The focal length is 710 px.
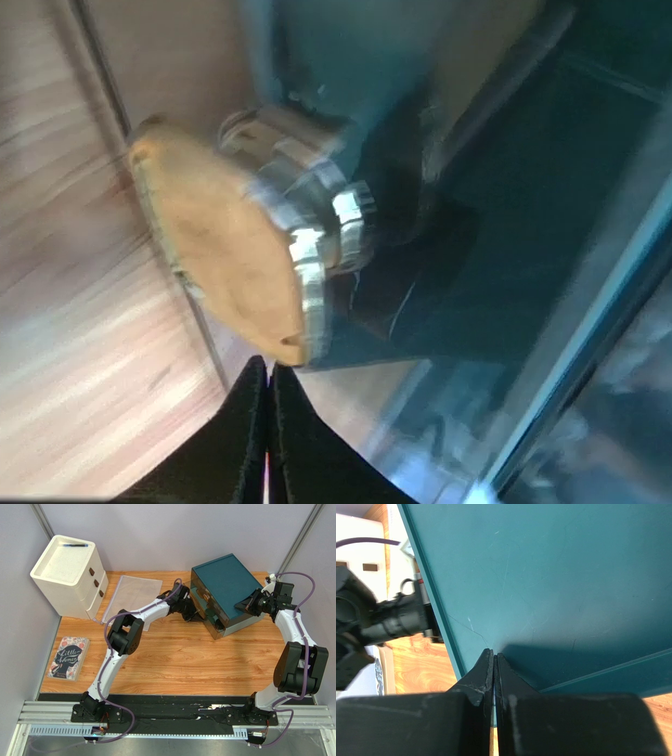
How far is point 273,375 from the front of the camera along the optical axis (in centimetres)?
12.8

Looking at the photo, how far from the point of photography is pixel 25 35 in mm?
94

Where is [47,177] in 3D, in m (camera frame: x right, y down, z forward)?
(-0.047, -0.012, 0.112)

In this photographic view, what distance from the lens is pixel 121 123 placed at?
12.1 centimetres

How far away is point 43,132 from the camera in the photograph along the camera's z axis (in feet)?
0.349

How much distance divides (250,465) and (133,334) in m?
0.084

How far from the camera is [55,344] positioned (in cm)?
13.7

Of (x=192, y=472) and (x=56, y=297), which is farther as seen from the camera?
(x=56, y=297)

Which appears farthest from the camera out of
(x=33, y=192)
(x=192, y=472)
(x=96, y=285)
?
(x=96, y=285)

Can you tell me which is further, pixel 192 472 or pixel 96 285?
pixel 96 285

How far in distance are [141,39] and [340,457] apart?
0.074 meters

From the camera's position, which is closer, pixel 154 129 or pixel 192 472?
pixel 192 472

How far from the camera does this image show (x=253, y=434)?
0.097 metres

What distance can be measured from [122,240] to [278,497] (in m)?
0.078

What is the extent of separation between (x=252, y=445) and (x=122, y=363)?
81 millimetres

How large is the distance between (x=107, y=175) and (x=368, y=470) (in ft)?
0.235

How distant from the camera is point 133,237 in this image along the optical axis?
14.1 cm

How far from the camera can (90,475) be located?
17.9cm

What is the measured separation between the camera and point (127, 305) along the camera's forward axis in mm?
152

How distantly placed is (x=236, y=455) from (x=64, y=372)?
0.236ft

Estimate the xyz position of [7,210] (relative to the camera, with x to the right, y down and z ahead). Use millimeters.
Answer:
(-52, -7, 108)

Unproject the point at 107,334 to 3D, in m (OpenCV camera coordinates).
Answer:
(-0.051, 0.018, 0.151)

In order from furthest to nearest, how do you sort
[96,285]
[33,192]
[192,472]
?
[96,285] > [33,192] > [192,472]
